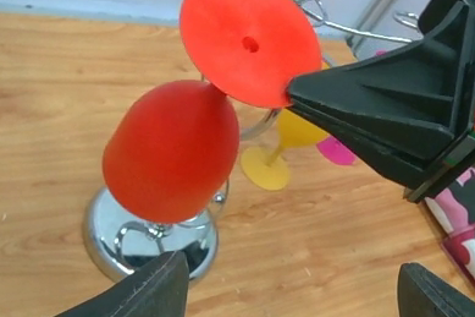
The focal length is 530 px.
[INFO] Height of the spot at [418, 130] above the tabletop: 37.0 centimeters
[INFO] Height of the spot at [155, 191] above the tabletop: 23.0 centimeters
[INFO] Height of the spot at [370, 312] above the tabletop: 0.0 centimeters
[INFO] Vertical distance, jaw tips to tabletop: 37.8 centimeters
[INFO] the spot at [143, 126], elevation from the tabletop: 26.0 centimeters
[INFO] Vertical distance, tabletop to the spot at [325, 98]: 35.4 centimeters
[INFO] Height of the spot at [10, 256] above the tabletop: 0.0 centimeters
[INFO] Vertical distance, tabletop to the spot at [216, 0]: 35.7 centimeters
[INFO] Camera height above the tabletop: 49.1 centimeters
